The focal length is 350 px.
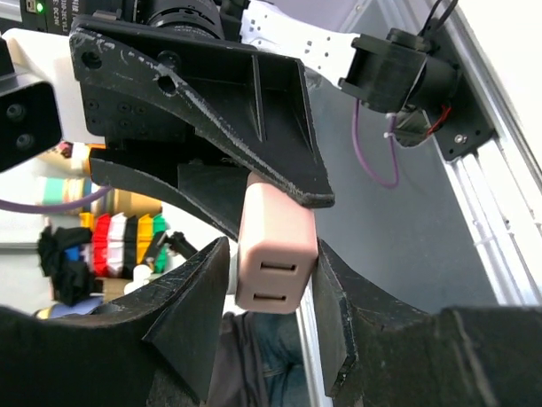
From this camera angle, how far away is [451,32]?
0.45 m

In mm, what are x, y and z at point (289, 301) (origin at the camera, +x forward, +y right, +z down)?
(132, 7, 37)

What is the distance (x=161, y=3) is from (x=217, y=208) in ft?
0.49

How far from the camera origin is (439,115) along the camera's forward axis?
45.0 centimetres

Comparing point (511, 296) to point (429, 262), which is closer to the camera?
point (511, 296)

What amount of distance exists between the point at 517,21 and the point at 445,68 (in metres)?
0.08

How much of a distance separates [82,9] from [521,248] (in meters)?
0.44

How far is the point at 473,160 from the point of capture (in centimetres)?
41.3

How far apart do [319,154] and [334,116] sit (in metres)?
0.58

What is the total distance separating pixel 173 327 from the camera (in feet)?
0.26

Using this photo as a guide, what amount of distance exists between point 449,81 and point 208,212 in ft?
1.26

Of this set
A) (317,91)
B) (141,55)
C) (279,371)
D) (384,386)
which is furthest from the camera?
(279,371)

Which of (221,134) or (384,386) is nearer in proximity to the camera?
(384,386)

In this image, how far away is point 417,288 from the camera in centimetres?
48.3

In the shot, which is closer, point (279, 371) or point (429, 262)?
point (429, 262)

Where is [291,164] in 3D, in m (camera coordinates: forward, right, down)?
(0.139, 0.008, -0.016)

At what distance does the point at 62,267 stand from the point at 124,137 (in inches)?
77.02

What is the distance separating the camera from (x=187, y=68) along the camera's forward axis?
0.16 metres

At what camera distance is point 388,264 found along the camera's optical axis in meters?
0.54

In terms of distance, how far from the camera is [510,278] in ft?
1.20

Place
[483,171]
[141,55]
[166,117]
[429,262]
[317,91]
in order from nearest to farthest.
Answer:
[141,55]
[166,117]
[483,171]
[429,262]
[317,91]

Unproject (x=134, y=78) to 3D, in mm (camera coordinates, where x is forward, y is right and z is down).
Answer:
(145, -57, -52)

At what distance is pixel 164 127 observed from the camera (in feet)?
0.61
